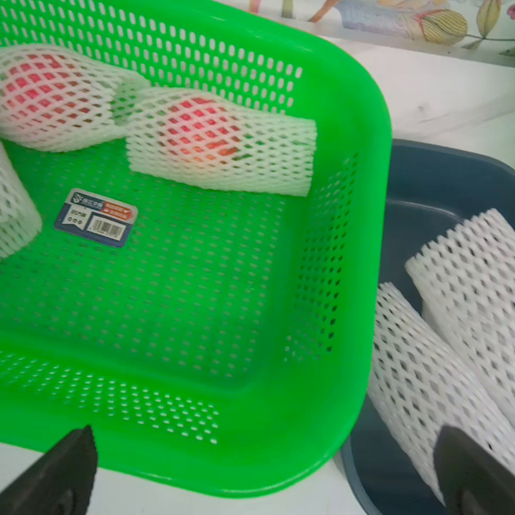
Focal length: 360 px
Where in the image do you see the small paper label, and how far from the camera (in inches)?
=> x=99, y=223, 11 in
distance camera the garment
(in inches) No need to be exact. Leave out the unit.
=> garment not visible
